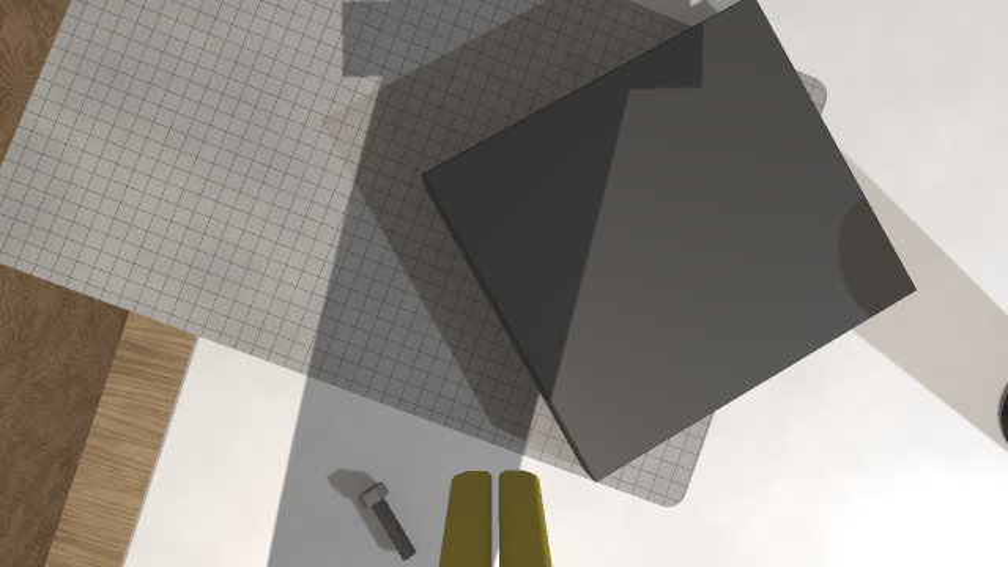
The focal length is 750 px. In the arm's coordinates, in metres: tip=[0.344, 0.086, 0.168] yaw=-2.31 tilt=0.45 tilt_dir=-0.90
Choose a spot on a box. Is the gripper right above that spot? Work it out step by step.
Box: pixel (668, 237)
Spot straight below the gripper: (458, 364)
Error right in the picture ≈ 0.098 m
Error up in the picture ≈ 0.059 m
Picture right, in the arm's axes = (cos(yaw), sin(yaw)) = (cos(-2.31), sin(-2.31)) = (-0.674, -0.739)
Picture up, in the arm's axes = (-sin(yaw), cos(yaw)) = (0.739, -0.674)
Move = error right × picture right + error up × picture up = 0.098 × (-0.674, -0.739) + 0.059 × (0.739, -0.674) = (-0.022, -0.112) m
Target = tip + move = (0.344, 0.086) + (-0.022, -0.112) = (0.322, -0.026) m
Length of the move = √((-0.022)² + (-0.112)²) = 0.114 m
Lined up (within 0.02 m)? 0.114 ≥ 0.02, so no
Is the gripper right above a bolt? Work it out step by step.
Bolt: pixel (386, 518)
Spot straight below the gripper: (458, 364)
Error right in the picture ≈ -0.034 m
Error up in the picture ≈ -0.072 m
Picture right, in the arm's axes = (cos(yaw), sin(yaw)) = (cos(-2.31), sin(-2.31)) = (-0.674, -0.739)
Picture up, in the arm's axes = (-sin(yaw), cos(yaw)) = (0.739, -0.674)
Move = error right × picture right + error up × picture up = -0.034 × (-0.674, -0.739) + (-0.072) × (0.739, -0.674) = (-0.030, 0.074) m
Target = tip + move = (0.344, 0.086) + (-0.030, 0.074) = (0.314, 0.160) m
Length of the move = √((-0.030)² + 0.074²) = 0.080 m
Lined up (within 0.02 m)? 0.080 ≥ 0.02, so no
